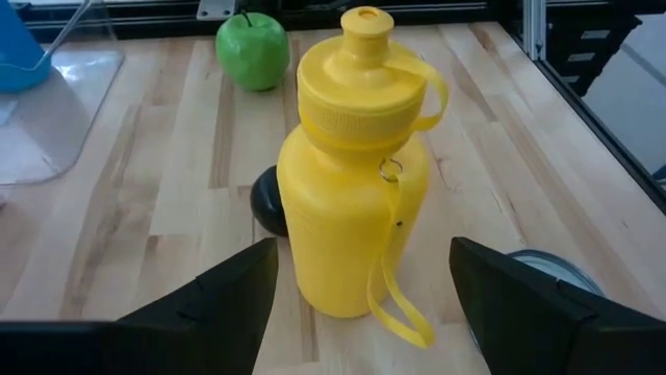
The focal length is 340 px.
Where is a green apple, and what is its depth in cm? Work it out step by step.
Position in the image: (251, 40)
Edge pixels: (218, 56), (288, 46)
Size in pixels = sqrt((288 - 218)^2 + (56 - 46)^2) = 71 px
Actual size: about 7.6 cm
Distance from the camera = focal length * actual size / size in pixels = 340 * 7.6 / 71 = 36.4 cm
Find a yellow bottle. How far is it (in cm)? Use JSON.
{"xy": [352, 163], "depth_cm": 13.0}
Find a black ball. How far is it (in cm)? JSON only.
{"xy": [264, 196], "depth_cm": 25.1}
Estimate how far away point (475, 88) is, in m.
0.410
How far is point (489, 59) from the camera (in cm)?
44.8
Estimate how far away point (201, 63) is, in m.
0.429
